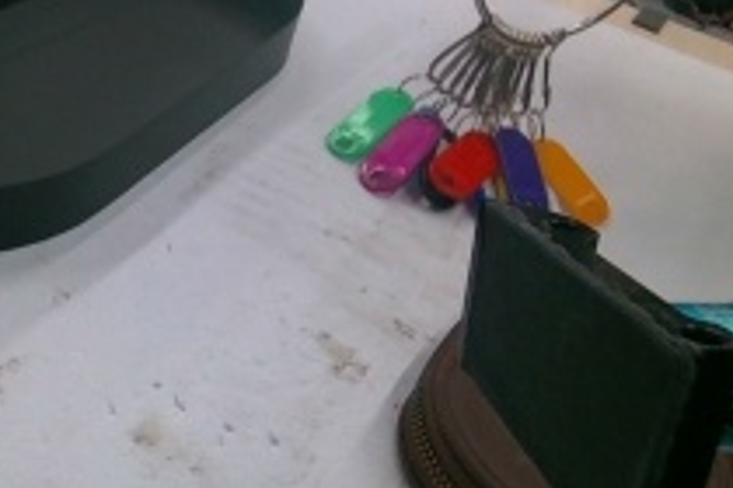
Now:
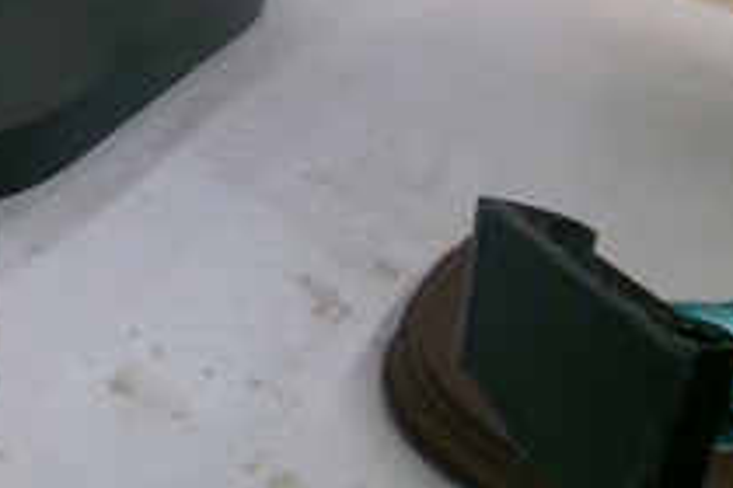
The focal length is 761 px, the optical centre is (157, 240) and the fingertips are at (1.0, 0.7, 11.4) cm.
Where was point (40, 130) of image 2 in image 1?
[70, 178]
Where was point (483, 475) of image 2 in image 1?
out of view
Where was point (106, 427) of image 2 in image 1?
[129, 478]
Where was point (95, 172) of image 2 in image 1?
[122, 220]
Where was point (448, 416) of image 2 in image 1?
[461, 483]
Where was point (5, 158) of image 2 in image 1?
[35, 204]
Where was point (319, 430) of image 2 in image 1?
out of view
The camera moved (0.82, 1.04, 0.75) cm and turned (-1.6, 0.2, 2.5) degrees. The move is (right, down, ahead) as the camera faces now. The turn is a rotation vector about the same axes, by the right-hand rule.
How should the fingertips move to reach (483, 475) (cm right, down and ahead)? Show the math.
Match in image 1: out of view, so can't triangulate
Depth by eye ~ 19.5 cm
Right of the camera = (x - centre x) * depth / focal length = (483 - 157) * 19.5 / 761 = 8.4 cm
Down from the camera = (y - centre y) * depth / focal length = (475 - 240) * 19.5 / 761 = 6.0 cm
From the fingertips = (right, down, depth) - fingertips = (8.4, 6.0, 19.5) - (1.0, 0.7, 11.4) = (7.4, 5.3, 8.1) cm
Is that point where the fingertips would close? no
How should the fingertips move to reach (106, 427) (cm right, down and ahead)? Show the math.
Match in image 1: (129, 478)
Lens distortion: small
With the camera's turn undone = (129, 478) rotated by (1.6, -0.2, -2.5) degrees = (136, 456)
Parallax in x = 136 - 106 = 30 px
Pixels from centre = 136 - 157 = -21 px
Depth = (focal length * move right - pixels from centre * move ahead) / parallax = (761 * 0.82 - (-21) * 0.75) / 30 = (624.02 - (-15.75)) / 30 = 639.77 / 30 = 21.3 cm
Right of the camera = (x - centre x) * depth / focal length = (106 - 157) * 21.3 / 761 = -1.4 cm
Down from the camera = (y - centre y) * depth / focal length = (427 - 240) * 21.3 / 761 = 5.2 cm
From the fingertips = (right, down, depth) - fingertips = (-1.4, 5.2, 21.3) - (1.0, 0.7, 11.4) = (-2.4, 4.5, 9.9) cm
Is that point where the fingertips would close? no
